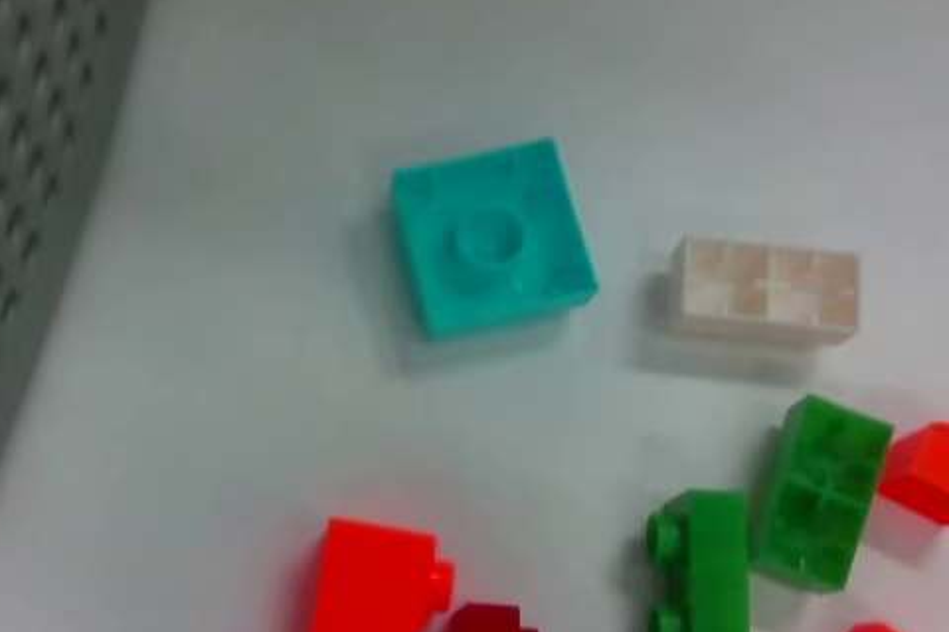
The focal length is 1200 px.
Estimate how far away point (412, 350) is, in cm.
22.7
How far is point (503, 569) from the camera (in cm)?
21.7
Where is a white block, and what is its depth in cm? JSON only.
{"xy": [768, 285], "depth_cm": 21.9}
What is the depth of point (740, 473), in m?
0.222
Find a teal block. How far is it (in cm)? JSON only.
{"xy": [493, 237], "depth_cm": 22.5}
